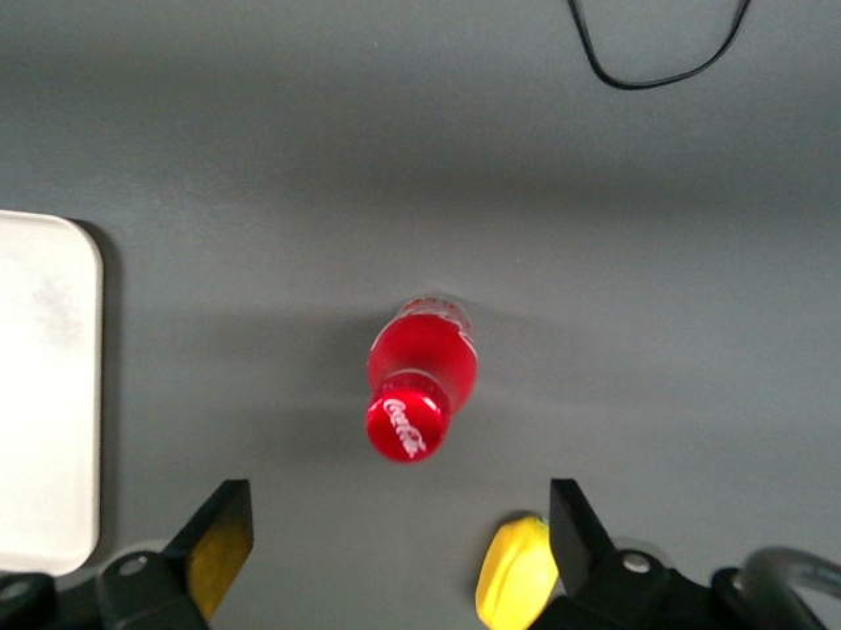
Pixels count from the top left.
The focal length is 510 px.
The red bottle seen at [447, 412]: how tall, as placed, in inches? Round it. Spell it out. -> seven inches
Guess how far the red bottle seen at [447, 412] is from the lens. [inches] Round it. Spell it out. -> seven inches
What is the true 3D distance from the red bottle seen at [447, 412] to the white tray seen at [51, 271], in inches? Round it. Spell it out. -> thirteen inches
